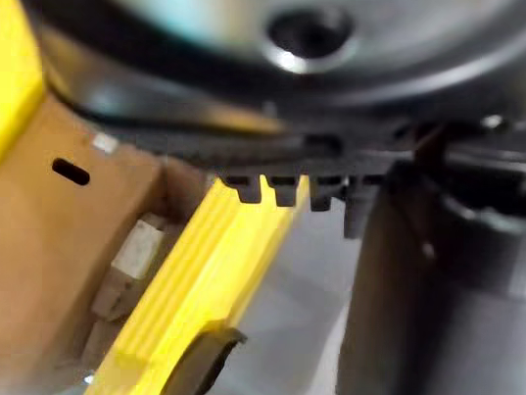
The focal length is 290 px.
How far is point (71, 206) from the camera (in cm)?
51.0
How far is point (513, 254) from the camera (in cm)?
4.1
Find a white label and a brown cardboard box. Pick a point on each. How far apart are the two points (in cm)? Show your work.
White label: pixel (139, 249), depth ≈ 52.5 cm
Brown cardboard box: pixel (52, 231), depth ≈ 50.8 cm
Difference in the image plane ≈ 14.6 cm
Depth difference = 52.5 − 50.8 = 1.7 cm
Straight-line distance = √(difference in the image plane² + depth difference²) = √(14.6² + 1.7²) = 14.7 cm
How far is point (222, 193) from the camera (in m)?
0.330
